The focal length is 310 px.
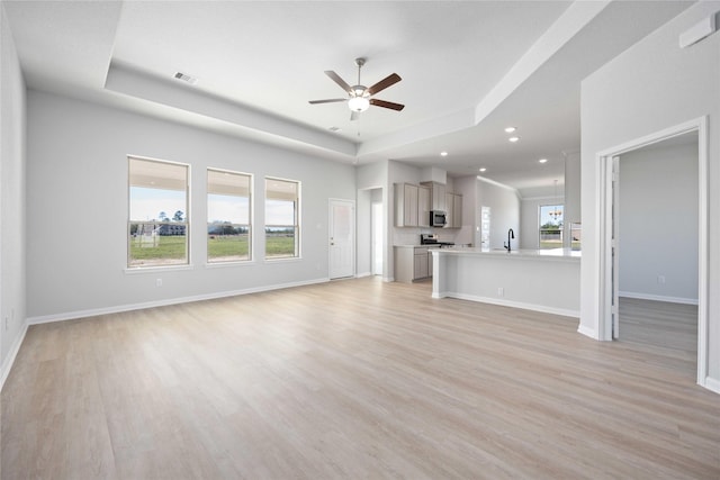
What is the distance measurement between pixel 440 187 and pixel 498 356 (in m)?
6.61

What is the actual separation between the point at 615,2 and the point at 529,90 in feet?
5.24

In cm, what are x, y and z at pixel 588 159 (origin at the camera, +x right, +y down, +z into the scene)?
(267, -94, 359)

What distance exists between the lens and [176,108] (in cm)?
464

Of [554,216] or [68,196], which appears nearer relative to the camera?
[68,196]

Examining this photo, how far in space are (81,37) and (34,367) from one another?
3135 mm

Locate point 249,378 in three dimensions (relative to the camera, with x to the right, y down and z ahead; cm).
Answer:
(-93, 116, 258)

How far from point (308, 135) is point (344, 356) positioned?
4903 mm

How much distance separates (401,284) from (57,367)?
581 cm

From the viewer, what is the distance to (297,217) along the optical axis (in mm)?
7254

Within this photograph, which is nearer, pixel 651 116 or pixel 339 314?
pixel 651 116

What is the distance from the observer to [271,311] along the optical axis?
473 centimetres

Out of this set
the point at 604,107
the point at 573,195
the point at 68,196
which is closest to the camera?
the point at 604,107

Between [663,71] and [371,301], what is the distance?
4489mm

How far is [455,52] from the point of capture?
372 cm

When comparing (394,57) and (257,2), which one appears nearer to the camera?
(257,2)

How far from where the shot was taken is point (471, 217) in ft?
33.3

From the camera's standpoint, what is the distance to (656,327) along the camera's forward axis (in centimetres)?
395

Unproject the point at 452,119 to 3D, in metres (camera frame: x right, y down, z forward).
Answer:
(1.69, -2.20, 5.62)

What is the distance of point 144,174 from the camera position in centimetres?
507

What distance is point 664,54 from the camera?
2682 mm

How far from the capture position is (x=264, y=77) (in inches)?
169

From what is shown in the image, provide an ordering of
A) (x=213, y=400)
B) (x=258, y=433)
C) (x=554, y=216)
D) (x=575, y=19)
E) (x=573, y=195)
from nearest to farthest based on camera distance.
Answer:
1. (x=258, y=433)
2. (x=213, y=400)
3. (x=575, y=19)
4. (x=573, y=195)
5. (x=554, y=216)
